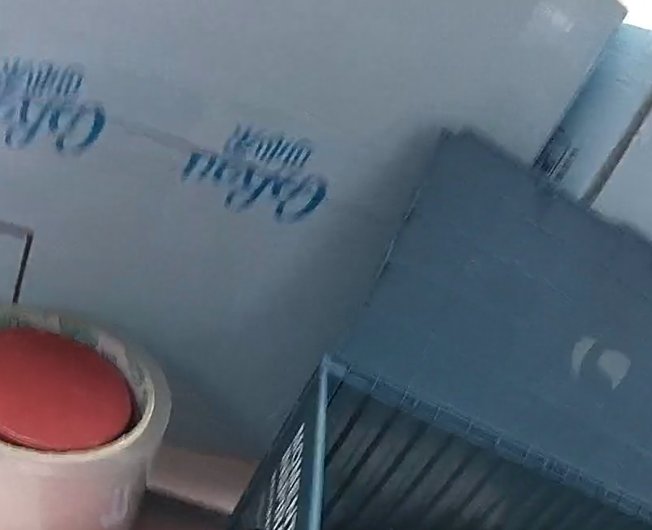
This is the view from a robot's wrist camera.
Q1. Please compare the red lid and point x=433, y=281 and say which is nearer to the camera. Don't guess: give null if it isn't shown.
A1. The red lid sits closer.

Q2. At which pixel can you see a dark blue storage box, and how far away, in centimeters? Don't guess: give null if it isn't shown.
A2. x=502, y=453, 20.6 cm

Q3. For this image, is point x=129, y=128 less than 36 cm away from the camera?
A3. Yes

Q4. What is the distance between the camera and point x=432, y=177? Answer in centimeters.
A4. Around 20.5 cm.

